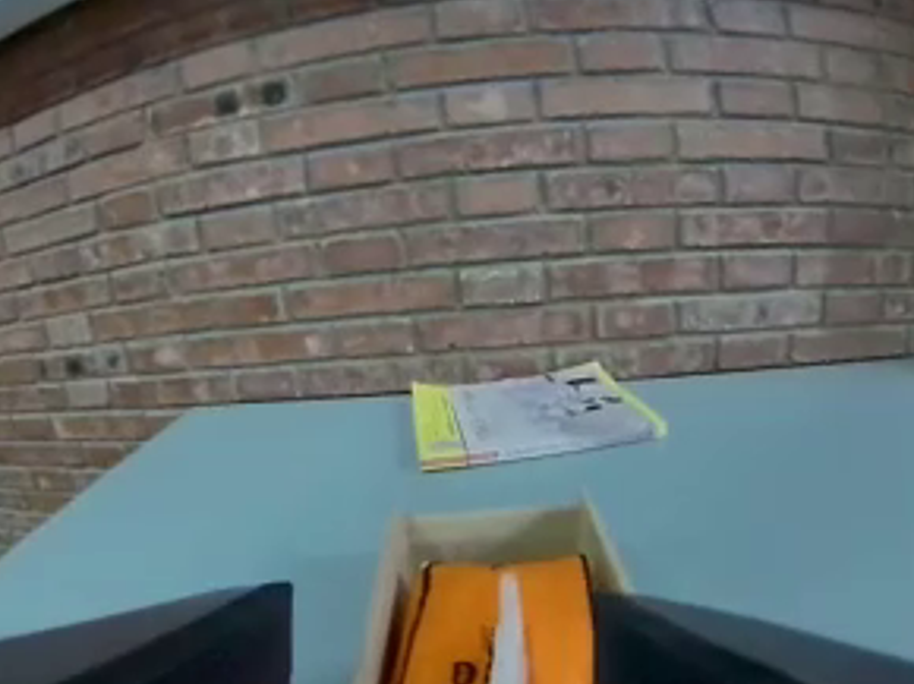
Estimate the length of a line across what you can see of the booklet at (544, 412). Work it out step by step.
Physical size ≈ 25.6 cm
Opposite edges: (417, 429), (636, 400)
Size in the image = √((636 − 417)² + (429 − 400)²) = 221 px
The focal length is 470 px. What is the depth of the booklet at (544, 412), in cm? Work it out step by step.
Distance = focal length × physical size ÷ size in the image = 470 × 25.6 ÷ 221 = 54.4 cm
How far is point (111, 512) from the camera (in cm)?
42.7
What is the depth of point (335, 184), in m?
0.60
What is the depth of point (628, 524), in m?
0.35
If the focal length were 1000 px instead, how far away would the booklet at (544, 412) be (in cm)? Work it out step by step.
Distance = focal length × physical size ÷ size in the image = 1000 × 25.6 ÷ 221 = 115.8 cm
